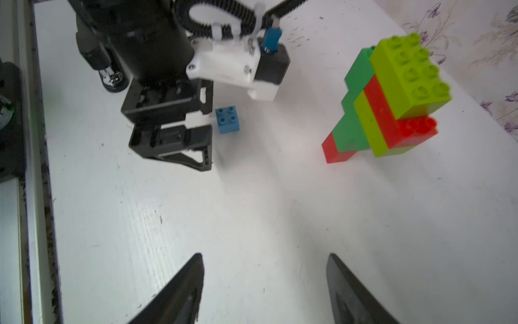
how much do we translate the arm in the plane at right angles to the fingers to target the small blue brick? left: 0.054 metres / up: 0.016 metres
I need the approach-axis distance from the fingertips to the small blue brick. 0.215 metres
